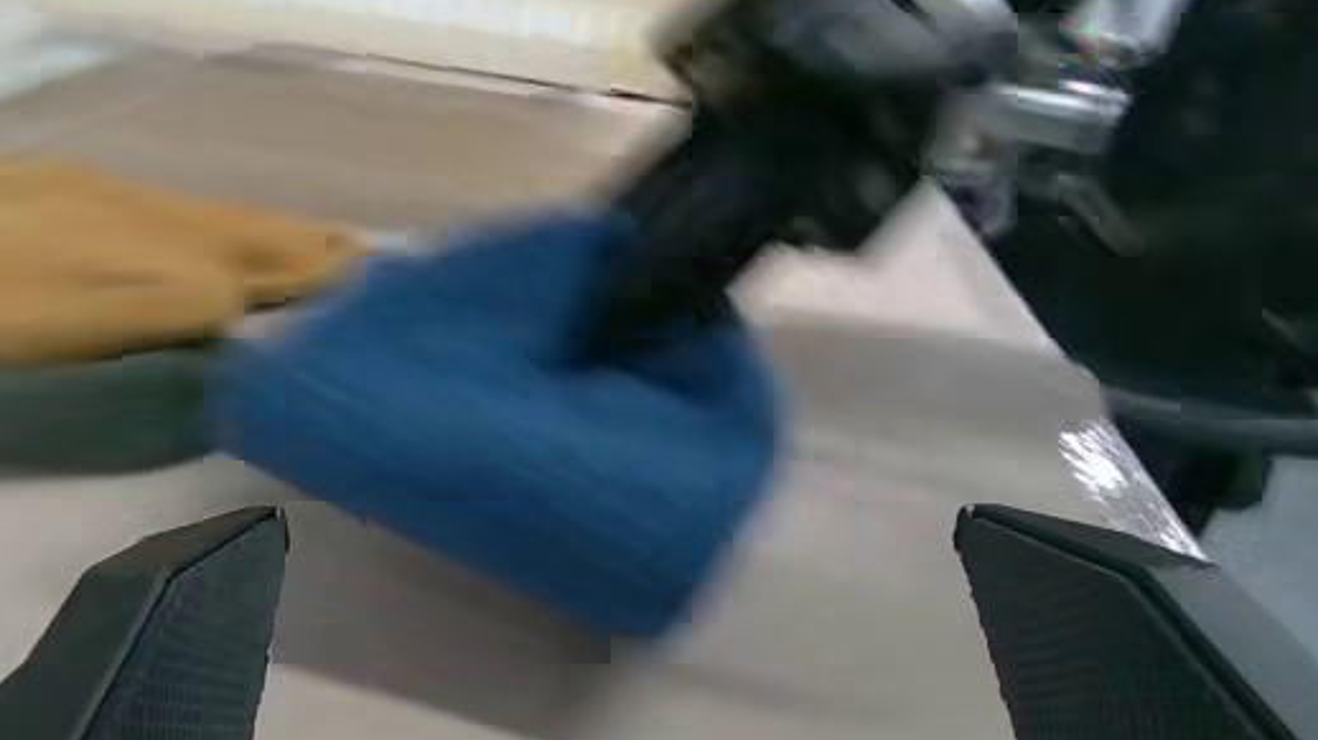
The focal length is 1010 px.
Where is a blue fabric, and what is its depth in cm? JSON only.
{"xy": [423, 403], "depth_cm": 16.0}
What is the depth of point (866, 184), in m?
0.200
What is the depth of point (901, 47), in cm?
18.8
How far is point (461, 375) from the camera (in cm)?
16.9
